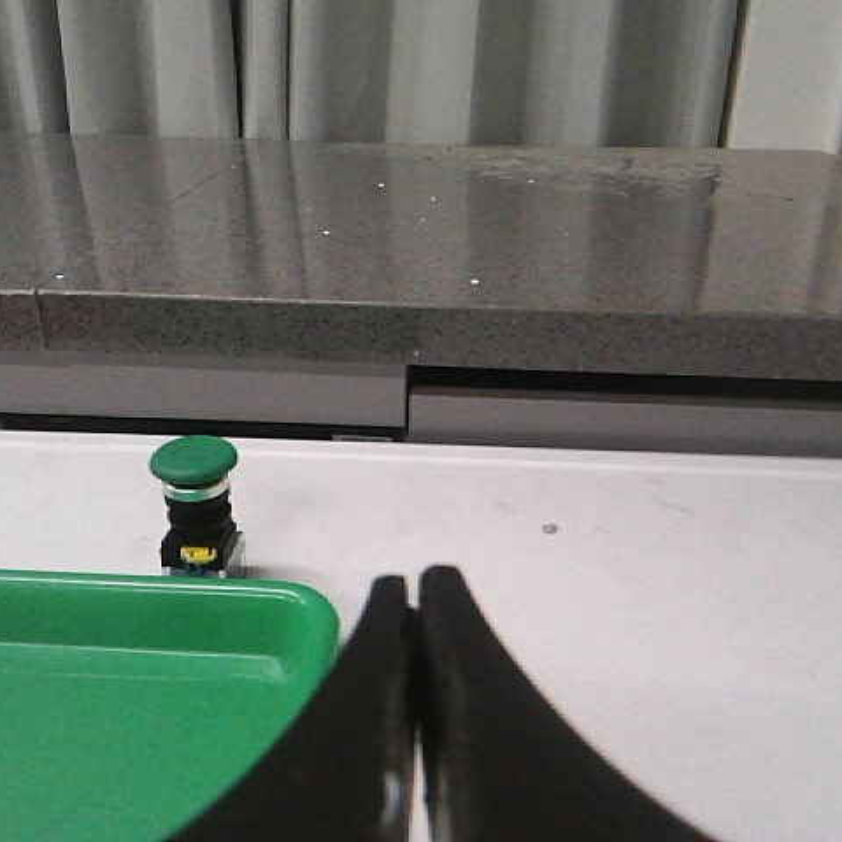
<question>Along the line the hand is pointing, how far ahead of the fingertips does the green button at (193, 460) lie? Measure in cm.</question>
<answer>24.9 cm</answer>
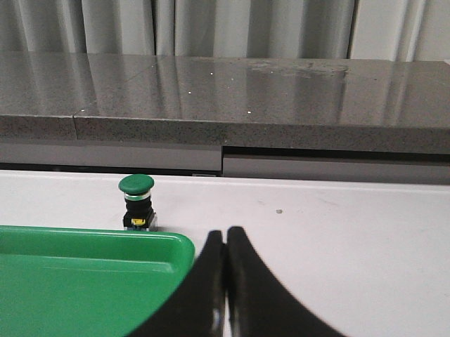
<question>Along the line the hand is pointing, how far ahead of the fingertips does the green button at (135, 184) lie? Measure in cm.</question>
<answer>24.9 cm</answer>
